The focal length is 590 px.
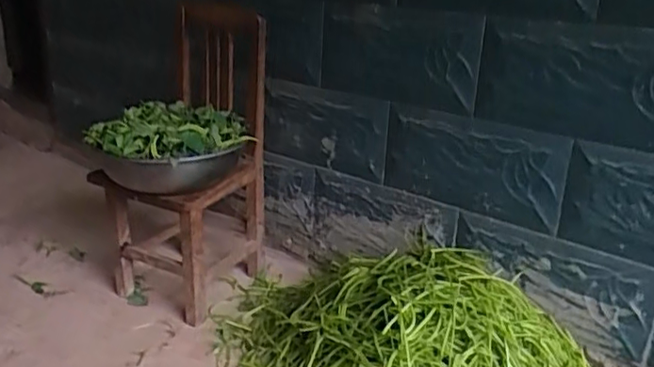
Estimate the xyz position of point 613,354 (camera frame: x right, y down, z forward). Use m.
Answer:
(0.525, 0.314, 1.089)

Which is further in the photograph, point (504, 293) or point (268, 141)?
point (268, 141)

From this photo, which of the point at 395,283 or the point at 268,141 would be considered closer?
the point at 395,283

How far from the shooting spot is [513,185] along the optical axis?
1.13 meters

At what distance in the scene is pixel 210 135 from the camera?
4.137 feet

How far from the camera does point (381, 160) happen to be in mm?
1344

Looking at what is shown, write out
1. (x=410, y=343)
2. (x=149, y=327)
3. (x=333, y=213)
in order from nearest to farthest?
(x=410, y=343)
(x=149, y=327)
(x=333, y=213)

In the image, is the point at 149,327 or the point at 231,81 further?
the point at 231,81

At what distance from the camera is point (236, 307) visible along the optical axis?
1.44 metres

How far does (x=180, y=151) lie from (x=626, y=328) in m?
0.89

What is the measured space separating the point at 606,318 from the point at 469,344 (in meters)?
0.27

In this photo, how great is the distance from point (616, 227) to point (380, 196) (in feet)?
1.69

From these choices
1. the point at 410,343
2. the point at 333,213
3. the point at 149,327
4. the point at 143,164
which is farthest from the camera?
the point at 333,213

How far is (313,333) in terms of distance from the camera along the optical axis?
44.60 inches

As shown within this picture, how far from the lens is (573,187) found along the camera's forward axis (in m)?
1.08

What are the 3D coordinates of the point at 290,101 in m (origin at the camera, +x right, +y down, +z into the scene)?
(-0.092, -0.208, 1.497)

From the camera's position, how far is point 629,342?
3.485 ft

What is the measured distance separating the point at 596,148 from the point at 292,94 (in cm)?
73.6

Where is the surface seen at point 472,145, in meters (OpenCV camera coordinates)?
(0.279, -0.073, 1.134)

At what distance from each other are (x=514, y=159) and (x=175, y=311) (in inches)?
33.31

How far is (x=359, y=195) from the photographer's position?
4.663 feet

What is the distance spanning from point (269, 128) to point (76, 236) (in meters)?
0.69

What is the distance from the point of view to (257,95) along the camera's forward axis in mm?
1484
